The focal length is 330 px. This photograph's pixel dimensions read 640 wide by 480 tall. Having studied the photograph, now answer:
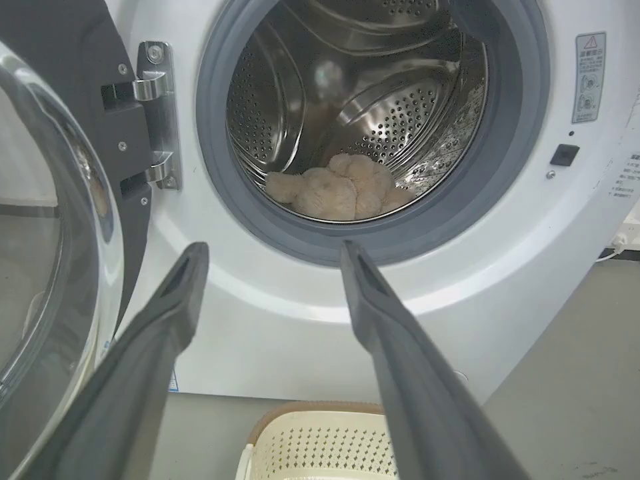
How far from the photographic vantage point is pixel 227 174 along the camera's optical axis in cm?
33.9

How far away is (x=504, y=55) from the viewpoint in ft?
1.031

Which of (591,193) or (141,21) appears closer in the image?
(141,21)

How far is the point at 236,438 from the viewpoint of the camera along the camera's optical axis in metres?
0.522

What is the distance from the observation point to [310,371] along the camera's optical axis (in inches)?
20.23

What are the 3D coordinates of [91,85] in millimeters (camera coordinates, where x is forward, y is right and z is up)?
(205, -159, 108)

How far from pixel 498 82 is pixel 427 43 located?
1.178ft

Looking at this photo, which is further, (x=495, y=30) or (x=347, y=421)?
(x=347, y=421)

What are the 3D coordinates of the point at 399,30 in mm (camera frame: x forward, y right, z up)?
(608, 146, 392)

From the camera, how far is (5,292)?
206 mm

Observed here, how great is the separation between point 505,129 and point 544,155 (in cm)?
5.0

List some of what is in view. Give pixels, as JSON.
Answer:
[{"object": "door hinge", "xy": [154, 114]}]

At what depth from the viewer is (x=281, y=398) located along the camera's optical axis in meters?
0.553

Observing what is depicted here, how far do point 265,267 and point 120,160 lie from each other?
0.710 feet

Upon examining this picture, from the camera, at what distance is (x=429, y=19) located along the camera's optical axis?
0.601 meters

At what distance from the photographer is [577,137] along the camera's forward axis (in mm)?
347

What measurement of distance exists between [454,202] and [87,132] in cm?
37.9
